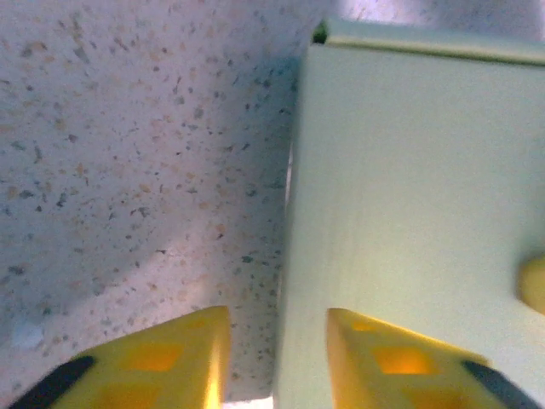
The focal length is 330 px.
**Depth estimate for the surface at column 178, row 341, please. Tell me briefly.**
The camera is 7.0 cm from the surface at column 178, row 341.

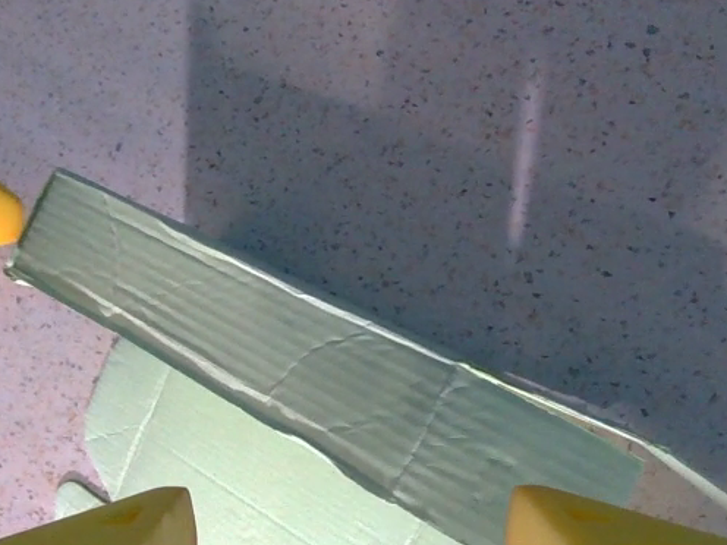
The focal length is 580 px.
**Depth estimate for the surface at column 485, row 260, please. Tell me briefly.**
The camera is 23.6 cm from the surface at column 485, row 260.

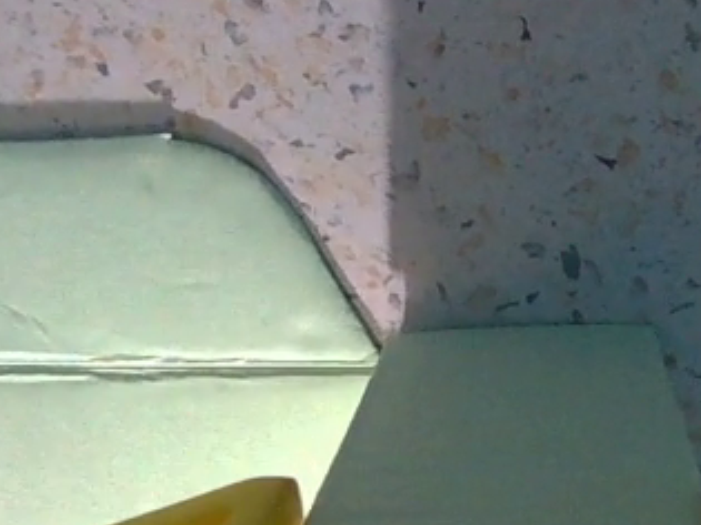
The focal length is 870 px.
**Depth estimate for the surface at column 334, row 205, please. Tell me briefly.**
The camera is 13.3 cm from the surface at column 334, row 205.

